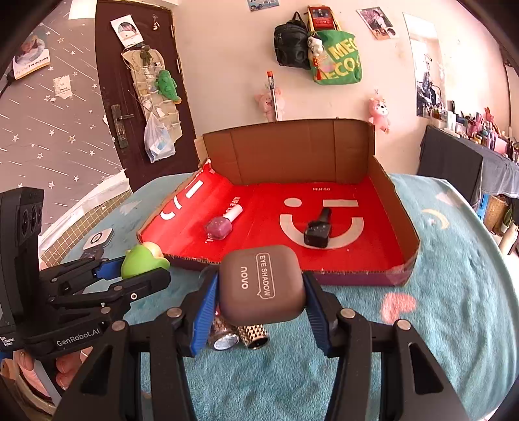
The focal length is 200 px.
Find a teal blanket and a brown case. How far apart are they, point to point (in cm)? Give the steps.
Teal blanket: pixel (280, 377), depth ≈ 13.7 cm
Brown case: pixel (262, 288), depth ≈ 10.0 cm
Offset in the image plane ≈ 10.3 cm
Depth offset = 13.7 - 10.0 = 3.7 cm
Straight-line distance = √(offset in the image plane² + depth offset²) = √(10.3² + 3.7²) = 10.9 cm
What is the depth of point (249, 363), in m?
0.152
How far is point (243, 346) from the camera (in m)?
0.167
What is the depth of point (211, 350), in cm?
16.6
